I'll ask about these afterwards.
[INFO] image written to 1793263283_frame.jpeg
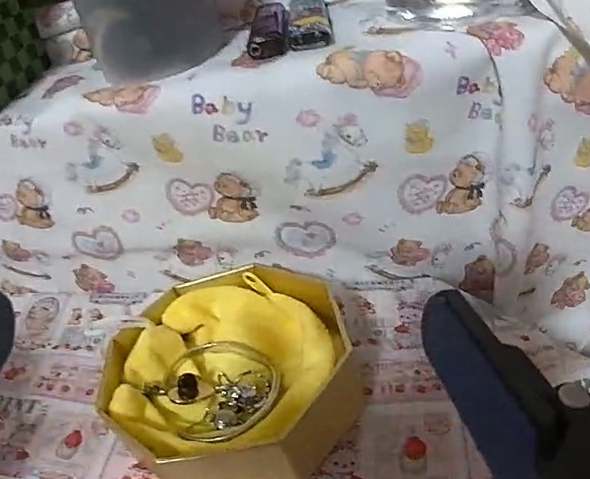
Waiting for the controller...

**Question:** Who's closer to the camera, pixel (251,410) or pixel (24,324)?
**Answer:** Pixel (251,410).

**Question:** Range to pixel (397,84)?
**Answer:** Roughly 21.6 cm.

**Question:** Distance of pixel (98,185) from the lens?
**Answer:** Roughly 26.8 cm.

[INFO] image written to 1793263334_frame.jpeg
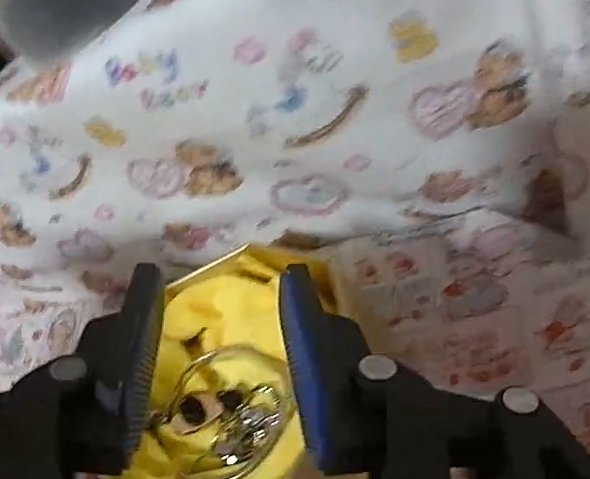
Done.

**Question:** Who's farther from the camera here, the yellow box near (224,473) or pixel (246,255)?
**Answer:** Pixel (246,255).

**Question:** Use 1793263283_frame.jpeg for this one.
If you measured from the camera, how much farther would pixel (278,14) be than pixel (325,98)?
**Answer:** Roughly 3.7 cm.

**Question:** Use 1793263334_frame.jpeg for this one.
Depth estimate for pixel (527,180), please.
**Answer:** Roughly 20.7 cm.

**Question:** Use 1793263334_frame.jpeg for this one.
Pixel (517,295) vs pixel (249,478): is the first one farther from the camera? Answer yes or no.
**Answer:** Yes.

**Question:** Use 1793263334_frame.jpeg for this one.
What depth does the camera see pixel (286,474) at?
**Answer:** Roughly 12.9 cm.

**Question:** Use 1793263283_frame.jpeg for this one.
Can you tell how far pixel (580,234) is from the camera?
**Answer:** Roughly 27.4 cm.

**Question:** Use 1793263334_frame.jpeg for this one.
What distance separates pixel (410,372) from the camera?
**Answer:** Roughly 8.6 cm.

